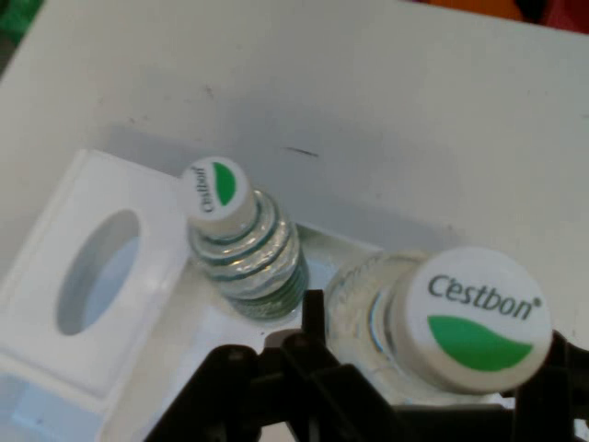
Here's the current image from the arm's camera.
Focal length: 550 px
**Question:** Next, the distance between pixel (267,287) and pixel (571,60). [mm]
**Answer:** 337 mm

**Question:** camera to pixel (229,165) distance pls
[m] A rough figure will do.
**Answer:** 0.25 m

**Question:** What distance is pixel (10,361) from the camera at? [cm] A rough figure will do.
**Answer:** 35 cm

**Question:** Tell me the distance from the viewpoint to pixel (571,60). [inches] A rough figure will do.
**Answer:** 18 in

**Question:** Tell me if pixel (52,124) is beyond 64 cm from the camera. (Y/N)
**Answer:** N

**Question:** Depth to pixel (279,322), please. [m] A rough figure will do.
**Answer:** 0.39 m

